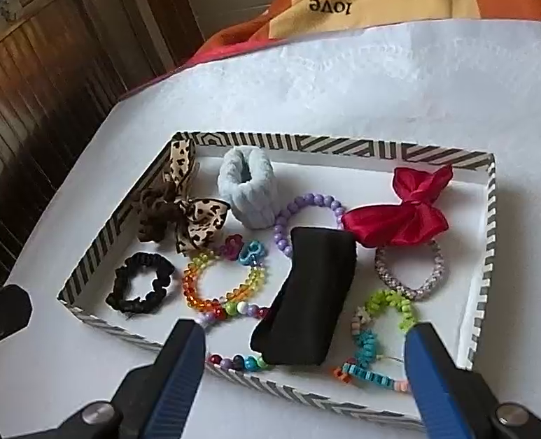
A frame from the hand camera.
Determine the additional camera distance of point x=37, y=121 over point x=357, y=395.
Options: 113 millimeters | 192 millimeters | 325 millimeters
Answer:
325 millimeters
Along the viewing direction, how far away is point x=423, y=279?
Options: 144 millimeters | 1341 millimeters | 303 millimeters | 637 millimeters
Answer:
303 millimeters
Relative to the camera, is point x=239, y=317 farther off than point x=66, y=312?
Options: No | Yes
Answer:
No
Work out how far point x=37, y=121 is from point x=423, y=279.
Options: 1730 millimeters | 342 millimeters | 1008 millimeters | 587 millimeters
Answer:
587 millimeters
